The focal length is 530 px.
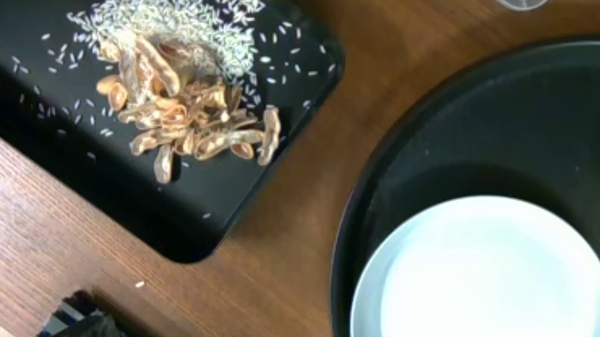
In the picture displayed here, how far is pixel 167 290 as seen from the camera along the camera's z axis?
41.8cm

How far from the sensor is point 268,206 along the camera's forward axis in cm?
39.9

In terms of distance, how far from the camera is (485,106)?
1.189ft

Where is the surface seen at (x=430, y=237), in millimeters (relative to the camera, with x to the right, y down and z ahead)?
(94, 50, 373)

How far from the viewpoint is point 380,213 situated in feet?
1.254

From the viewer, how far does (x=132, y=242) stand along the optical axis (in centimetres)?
41.8

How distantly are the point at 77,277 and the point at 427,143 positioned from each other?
0.925 ft

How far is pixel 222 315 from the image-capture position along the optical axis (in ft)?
1.354

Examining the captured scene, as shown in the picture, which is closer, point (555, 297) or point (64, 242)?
point (555, 297)

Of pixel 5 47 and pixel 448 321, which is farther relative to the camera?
pixel 5 47

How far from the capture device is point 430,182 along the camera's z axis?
1.228ft

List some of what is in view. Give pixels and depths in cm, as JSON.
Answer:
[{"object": "plate", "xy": [485, 315], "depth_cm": 37.6}]

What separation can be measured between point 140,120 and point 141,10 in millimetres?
79

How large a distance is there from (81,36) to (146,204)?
5.14 inches

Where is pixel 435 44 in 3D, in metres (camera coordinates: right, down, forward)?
(0.097, -0.089, 0.367)

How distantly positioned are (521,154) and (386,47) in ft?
0.408

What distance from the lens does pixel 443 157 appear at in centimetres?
37.1
